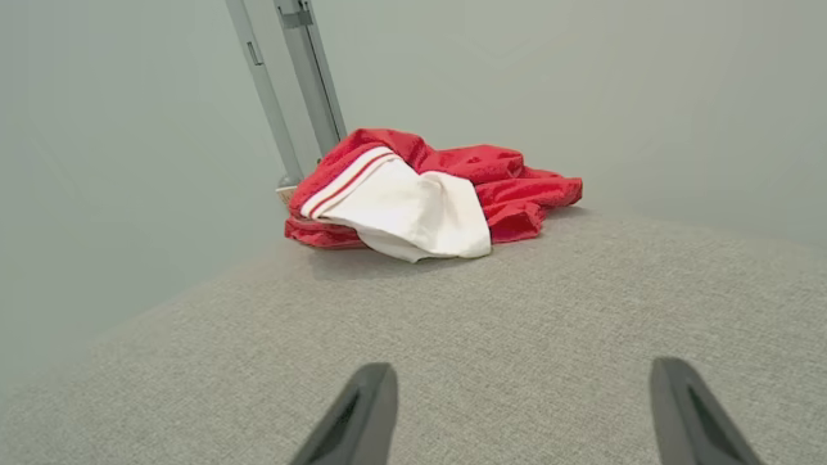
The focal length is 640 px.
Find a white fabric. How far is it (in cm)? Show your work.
Location: (411, 211)
Edge pixels: (333, 180), (489, 242)
Size in pixels = sqrt((489 - 333)^2 + (242 - 180)^2) = 168 px
Actual size ≈ 11.4 cm
Depth = focal length * actual size / size in pixels = 640 * 11.4 / 168 = 43.4 cm
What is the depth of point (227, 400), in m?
0.339
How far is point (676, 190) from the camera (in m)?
0.770
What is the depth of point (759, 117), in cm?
66.4
